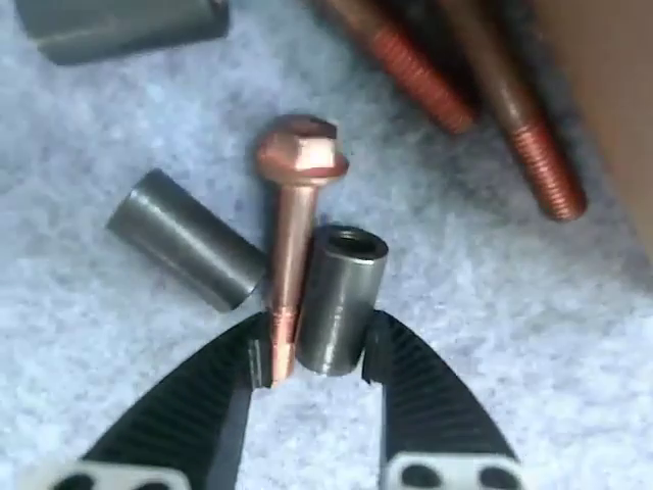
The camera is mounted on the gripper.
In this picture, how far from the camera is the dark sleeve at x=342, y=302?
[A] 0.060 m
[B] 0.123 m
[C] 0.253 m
B
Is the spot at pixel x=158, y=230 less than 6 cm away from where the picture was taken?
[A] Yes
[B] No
B
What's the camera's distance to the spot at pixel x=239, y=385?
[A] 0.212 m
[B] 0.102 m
B
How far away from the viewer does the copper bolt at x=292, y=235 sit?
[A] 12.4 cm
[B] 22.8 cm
A
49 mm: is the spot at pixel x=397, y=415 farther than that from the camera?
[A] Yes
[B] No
A
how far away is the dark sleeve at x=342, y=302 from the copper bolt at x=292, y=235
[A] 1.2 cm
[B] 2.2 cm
B
